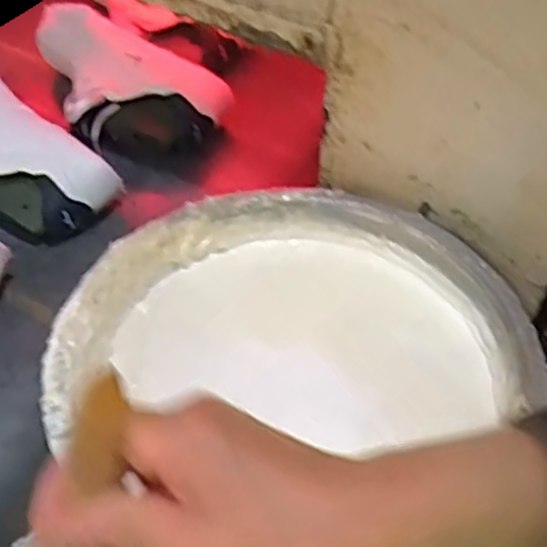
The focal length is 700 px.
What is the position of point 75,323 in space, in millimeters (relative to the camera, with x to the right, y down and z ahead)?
(-140, 35, 498)

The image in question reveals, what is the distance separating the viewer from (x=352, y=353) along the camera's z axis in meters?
0.53

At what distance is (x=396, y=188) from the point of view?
0.60 m

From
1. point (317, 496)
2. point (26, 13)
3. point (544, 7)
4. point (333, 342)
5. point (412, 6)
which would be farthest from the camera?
point (26, 13)

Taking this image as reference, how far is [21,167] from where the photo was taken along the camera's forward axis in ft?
2.32

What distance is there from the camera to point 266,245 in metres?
0.59

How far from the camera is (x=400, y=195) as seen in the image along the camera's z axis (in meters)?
0.60

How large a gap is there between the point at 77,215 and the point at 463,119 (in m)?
0.39

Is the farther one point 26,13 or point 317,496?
point 26,13

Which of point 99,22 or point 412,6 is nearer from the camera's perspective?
point 412,6

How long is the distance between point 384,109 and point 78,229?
342mm

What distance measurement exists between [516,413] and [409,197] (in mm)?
214

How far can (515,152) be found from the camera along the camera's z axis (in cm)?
51.4

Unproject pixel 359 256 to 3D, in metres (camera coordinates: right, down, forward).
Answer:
(0.073, -0.015, 0.592)

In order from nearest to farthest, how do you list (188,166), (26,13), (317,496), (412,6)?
(317,496), (412,6), (188,166), (26,13)

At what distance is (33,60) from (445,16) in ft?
2.26

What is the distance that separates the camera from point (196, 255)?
580mm

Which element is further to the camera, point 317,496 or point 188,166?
point 188,166

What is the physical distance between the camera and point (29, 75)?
978 mm

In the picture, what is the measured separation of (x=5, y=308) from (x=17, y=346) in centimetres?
5.6

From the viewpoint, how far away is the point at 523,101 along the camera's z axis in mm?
483

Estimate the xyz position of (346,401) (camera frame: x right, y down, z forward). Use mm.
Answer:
(53, 92, 501)
